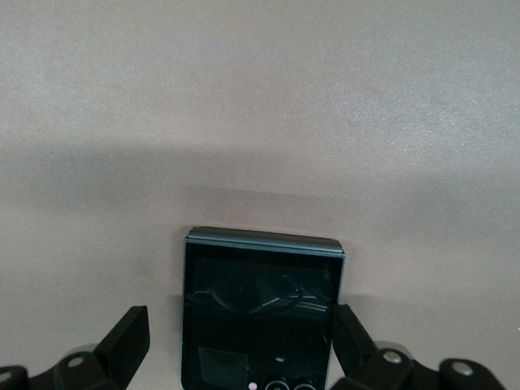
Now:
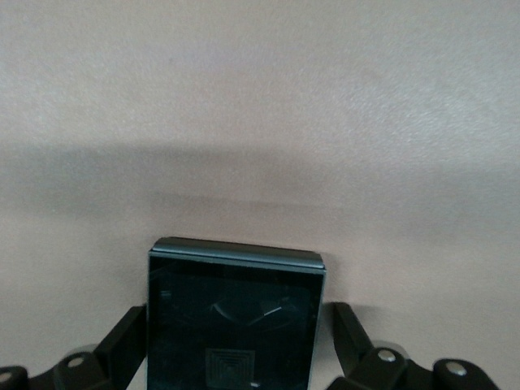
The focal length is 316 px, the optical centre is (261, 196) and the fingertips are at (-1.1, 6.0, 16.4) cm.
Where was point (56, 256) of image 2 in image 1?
[84, 247]
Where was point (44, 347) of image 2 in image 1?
[70, 330]
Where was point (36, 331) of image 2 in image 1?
[63, 315]
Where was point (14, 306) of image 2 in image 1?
[44, 292]
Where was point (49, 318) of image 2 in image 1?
[75, 304]
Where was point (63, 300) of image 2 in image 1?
[89, 287]
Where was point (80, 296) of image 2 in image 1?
[103, 284]
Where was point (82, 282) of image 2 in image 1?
[106, 271]
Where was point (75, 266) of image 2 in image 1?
[100, 256]
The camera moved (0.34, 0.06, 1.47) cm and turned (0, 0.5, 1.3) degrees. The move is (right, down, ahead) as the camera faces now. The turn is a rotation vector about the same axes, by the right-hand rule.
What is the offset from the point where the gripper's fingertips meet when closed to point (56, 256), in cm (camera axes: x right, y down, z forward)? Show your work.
In image 1: (84, 247)
Lens distortion: small
With the camera's turn undone = (84, 247) rotated by (0, -0.5, -1.3) degrees = (82, 251)
Disparity in x = 82 − 56 = 26 px
Pixels from centre = 82 − 261 = -179 px
Depth = (focal length × move right − pixels from centre × move ahead) ÷ disparity = (316 × 0.34 − (-179) × 1.47) ÷ 26 = (107.44 − (-263.13)) ÷ 26 = 370.57 ÷ 26 = 14.3 cm
Right of the camera ≈ -9.5 cm
Down from the camera ≈ 2.7 cm
From the fingertips = (right, down, depth) − fingertips = (-9.5, 2.7, 14.3) − (-1.1, 6.0, 16.4) = (-8.4, -3.3, -2.1) cm
Between the fingers? no
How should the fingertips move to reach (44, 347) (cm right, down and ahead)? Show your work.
In image 1: (70, 330)
Lens distortion: small
With the camera's turn undone = (70, 330) rotated by (0, -0.5, -1.3) degrees = (69, 335)
Disparity in x = 69 − 44 = 25 px
Pixels from centre = 69 − 261 = -192 px
Depth = (focal length × move right − pixels from centre × move ahead) ÷ disparity = (316 × 0.34 − (-192) × 1.47) ÷ 25 = (107.44 − (-282.24)) ÷ 25 = 389.68 ÷ 25 = 15.6 cm
Right of the camera ≈ -10.9 cm
Down from the camera ≈ 7.6 cm
From the fingertips = (right, down, depth) − fingertips = (-10.9, 7.6, 15.6) − (-1.1, 6.0, 16.4) = (-9.8, 1.6, -0.8) cm
Between the fingers? no
